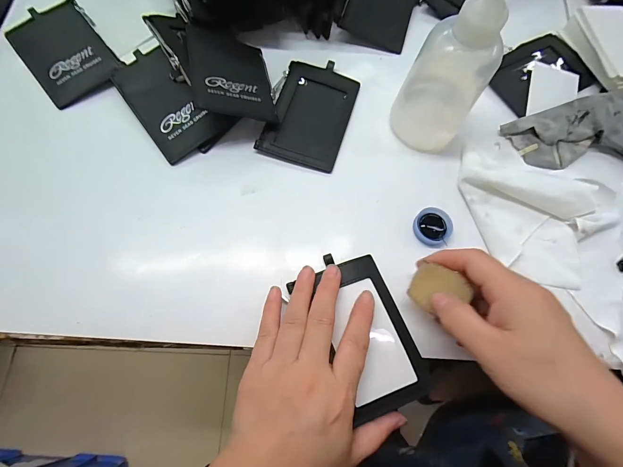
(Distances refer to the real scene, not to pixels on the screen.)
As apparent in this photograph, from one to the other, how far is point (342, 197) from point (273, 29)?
0.691 feet

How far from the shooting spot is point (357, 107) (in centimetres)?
32.3

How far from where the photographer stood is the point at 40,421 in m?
0.91

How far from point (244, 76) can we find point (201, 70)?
38 mm

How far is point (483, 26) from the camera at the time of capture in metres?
0.21

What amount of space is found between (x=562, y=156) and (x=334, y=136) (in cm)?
21.8

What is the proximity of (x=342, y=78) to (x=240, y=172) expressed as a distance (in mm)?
144

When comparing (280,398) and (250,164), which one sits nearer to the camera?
(280,398)

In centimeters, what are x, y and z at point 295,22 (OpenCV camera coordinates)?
(-1.8, -23.1, 35.7)

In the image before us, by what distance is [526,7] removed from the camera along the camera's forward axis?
38.4 centimetres

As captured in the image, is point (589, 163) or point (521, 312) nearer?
point (521, 312)

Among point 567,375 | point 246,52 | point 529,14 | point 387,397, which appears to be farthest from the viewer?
point 529,14

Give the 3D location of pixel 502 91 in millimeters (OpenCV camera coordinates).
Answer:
(196, -146, 334)

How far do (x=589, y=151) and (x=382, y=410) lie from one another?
314 millimetres

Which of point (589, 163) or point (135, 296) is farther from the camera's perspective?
point (135, 296)

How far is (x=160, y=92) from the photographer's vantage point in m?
0.30

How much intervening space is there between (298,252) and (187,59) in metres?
0.20

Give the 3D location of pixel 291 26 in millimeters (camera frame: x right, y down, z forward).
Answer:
(-22, -226, 355)

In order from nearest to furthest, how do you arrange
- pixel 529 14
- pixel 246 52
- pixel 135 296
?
pixel 246 52, pixel 529 14, pixel 135 296

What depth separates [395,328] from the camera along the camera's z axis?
0.24m

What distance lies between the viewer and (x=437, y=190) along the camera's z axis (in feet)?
0.96

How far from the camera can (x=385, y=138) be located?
313 millimetres

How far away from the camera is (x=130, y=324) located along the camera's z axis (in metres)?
0.51
